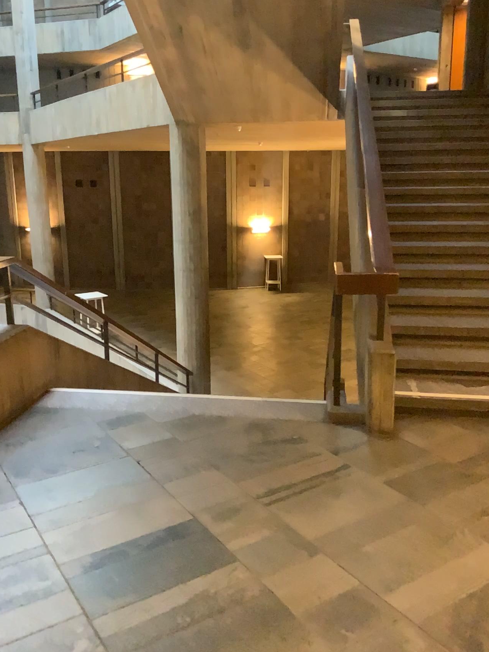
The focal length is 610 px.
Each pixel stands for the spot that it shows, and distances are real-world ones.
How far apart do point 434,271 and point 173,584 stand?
3368mm

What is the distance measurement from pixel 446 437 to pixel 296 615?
168 centimetres

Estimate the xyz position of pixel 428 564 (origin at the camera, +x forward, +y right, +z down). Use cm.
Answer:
(238, 71, 91)

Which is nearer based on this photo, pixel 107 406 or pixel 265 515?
pixel 265 515

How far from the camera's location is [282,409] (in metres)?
3.92

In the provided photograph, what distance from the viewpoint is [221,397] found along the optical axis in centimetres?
416

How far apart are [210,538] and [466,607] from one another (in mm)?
989

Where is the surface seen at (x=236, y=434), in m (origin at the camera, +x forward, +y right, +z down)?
(3.54, -0.05, 0.63)

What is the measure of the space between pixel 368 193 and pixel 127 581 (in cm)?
280

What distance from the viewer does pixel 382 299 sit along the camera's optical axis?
11.5 feet

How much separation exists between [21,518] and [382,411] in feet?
6.45

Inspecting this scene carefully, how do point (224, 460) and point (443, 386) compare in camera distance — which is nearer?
point (224, 460)

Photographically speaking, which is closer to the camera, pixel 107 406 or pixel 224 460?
pixel 224 460

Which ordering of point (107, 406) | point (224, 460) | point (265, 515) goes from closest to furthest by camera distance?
1. point (265, 515)
2. point (224, 460)
3. point (107, 406)

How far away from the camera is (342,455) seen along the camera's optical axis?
3.28 meters

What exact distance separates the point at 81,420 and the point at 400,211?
3008 mm

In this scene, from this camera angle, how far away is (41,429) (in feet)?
11.7

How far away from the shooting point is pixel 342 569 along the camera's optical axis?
7.72 ft

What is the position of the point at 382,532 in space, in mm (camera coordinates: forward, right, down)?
(2590, 577, 861)

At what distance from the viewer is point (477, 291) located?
456cm

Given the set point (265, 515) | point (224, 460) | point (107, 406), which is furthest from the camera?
point (107, 406)

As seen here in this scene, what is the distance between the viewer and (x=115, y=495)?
9.38ft

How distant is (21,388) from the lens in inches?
151
